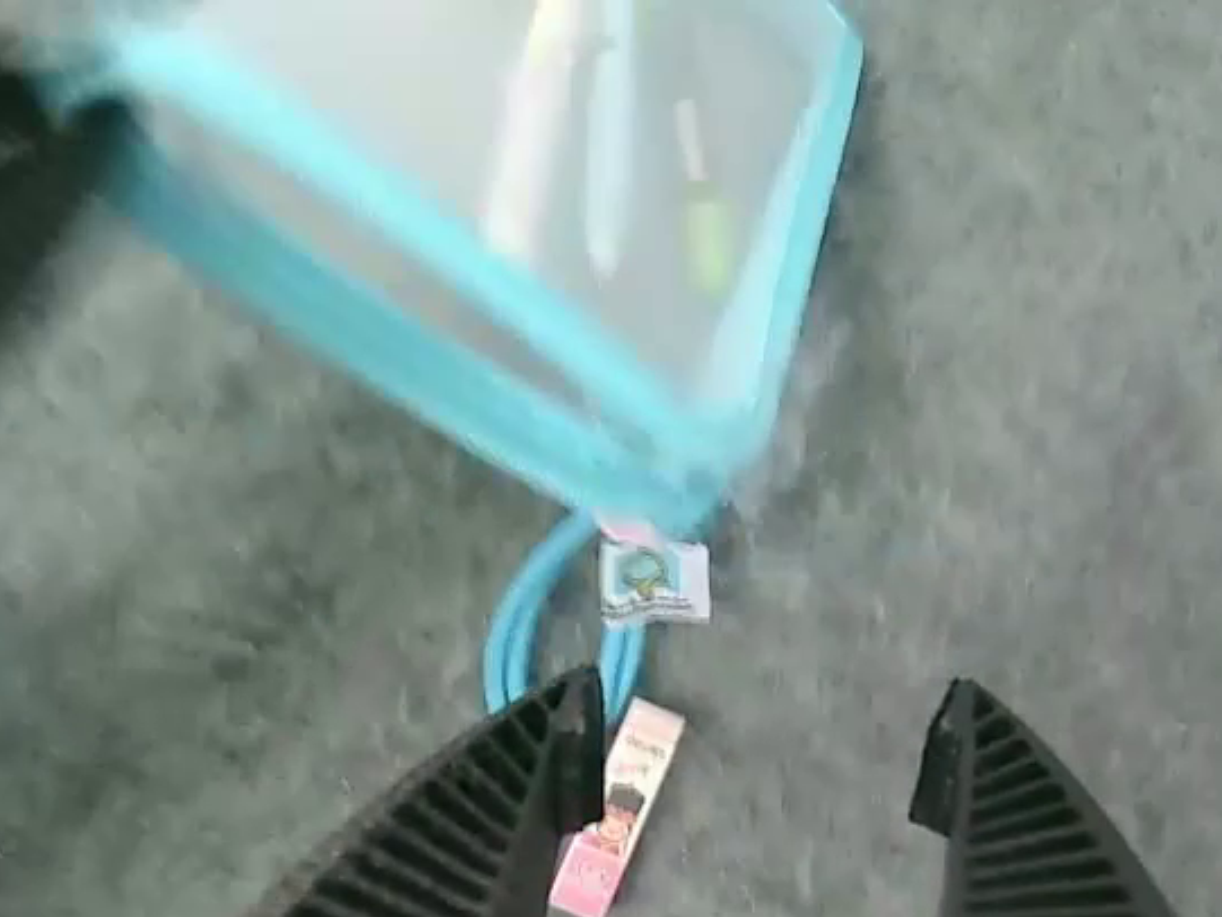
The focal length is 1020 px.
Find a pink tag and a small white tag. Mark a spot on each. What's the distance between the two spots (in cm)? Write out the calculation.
Pink tag: at (599, 852), depth ≈ 27.5 cm
Small white tag: at (644, 581), depth ≈ 29.6 cm
Difference in the image plane ≈ 7.3 cm
Depth difference = 29.6 - 27.5 = 2.1 cm
Straight-line distance = √(difference in the image plane² + depth difference²) = √(7.3² + 2.1²) = 7.6 cm
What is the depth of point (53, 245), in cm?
14.6
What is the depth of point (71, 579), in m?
0.276
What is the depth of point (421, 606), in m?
0.288
